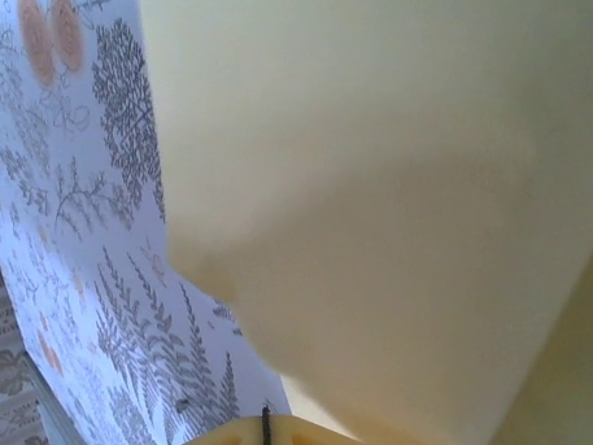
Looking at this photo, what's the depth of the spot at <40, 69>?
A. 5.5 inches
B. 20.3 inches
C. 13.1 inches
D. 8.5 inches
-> D
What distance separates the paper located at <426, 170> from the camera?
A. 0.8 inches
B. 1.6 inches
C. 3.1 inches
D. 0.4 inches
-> C
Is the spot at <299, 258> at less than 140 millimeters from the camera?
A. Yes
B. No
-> A
